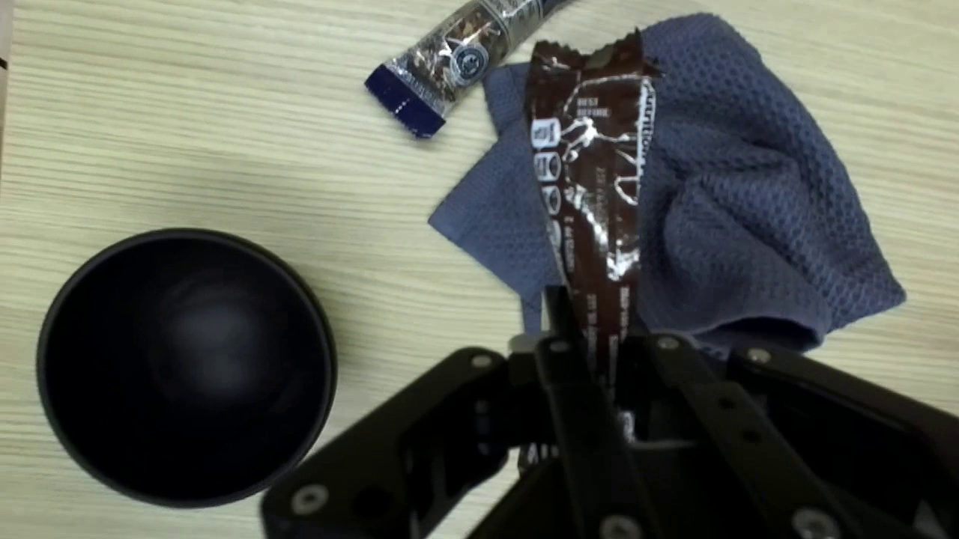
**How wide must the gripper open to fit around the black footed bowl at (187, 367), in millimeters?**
123 millimeters.

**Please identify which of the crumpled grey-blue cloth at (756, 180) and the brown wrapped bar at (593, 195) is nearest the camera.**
The brown wrapped bar.

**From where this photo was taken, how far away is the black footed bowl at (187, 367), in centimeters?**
27.7 centimeters.

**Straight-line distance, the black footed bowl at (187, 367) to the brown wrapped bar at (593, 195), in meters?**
0.239 meters.

